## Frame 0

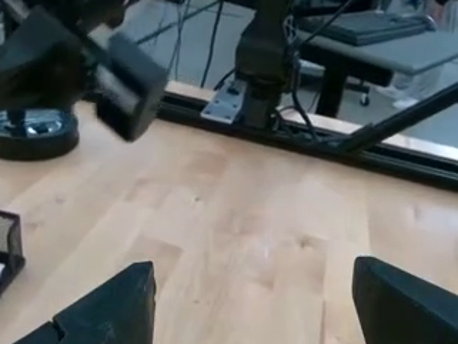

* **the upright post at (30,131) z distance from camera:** 56 centimeters
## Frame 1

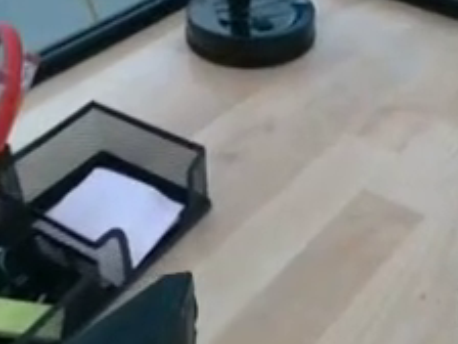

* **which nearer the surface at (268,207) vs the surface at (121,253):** the surface at (121,253)
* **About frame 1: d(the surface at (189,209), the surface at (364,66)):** 25 centimeters
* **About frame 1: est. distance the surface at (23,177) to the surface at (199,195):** 12 centimeters
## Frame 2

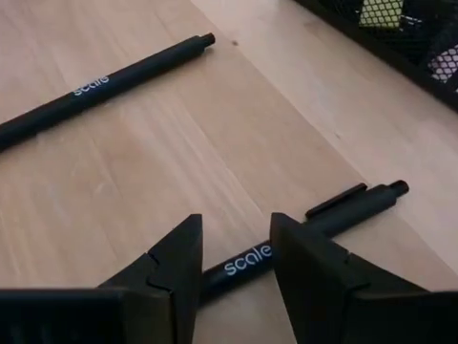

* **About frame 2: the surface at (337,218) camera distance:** 12 centimeters
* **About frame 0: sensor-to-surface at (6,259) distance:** 38 centimeters
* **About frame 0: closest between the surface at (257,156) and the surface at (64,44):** the surface at (64,44)
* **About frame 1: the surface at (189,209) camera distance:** 45 centimeters
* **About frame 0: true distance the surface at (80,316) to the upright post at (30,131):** 53 centimeters
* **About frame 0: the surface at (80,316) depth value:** 7 centimeters
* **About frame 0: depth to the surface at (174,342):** 35 centimeters
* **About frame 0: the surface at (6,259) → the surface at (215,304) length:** 18 centimeters
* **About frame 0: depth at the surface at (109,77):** 24 centimeters
